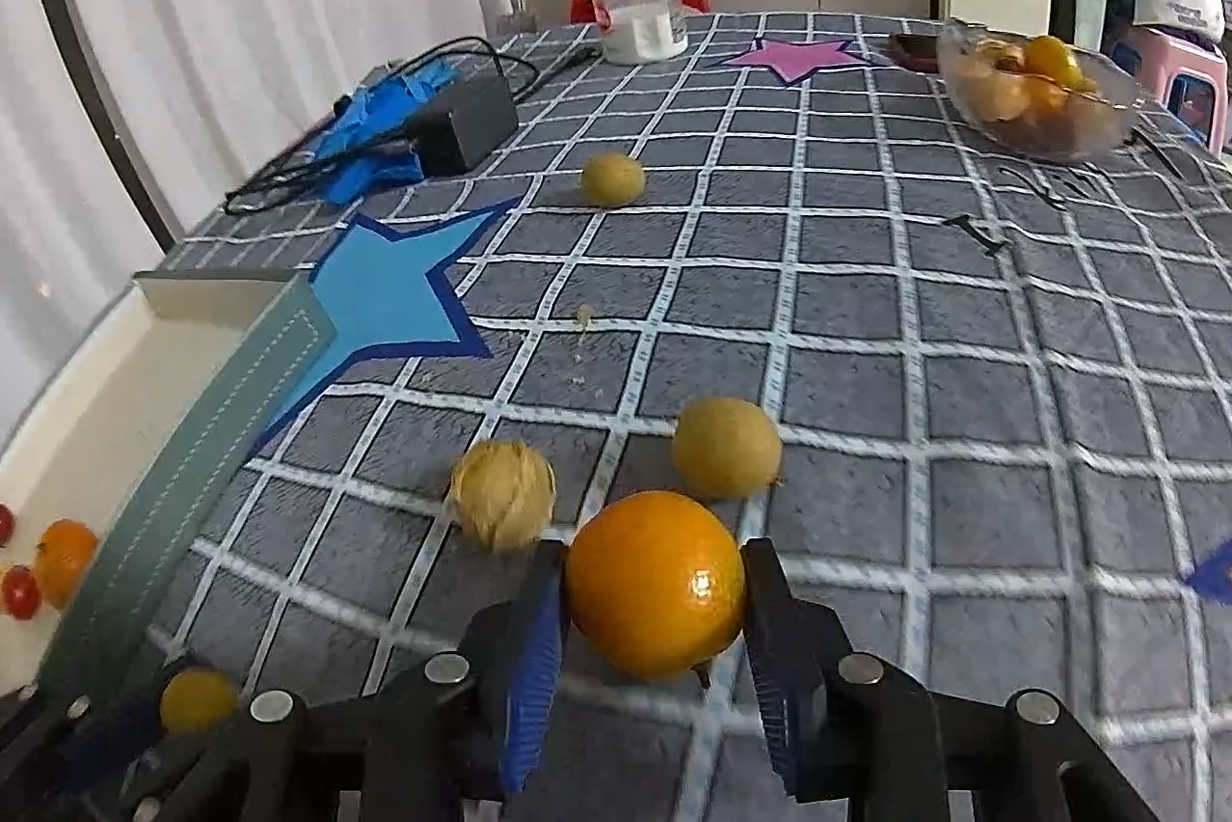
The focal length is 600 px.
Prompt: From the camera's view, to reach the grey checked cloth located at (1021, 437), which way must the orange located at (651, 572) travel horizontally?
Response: Right

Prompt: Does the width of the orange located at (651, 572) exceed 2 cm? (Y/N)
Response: Y

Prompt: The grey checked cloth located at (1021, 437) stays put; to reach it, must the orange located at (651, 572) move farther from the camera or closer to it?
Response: Farther

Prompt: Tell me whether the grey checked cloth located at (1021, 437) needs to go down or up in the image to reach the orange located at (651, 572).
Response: Down

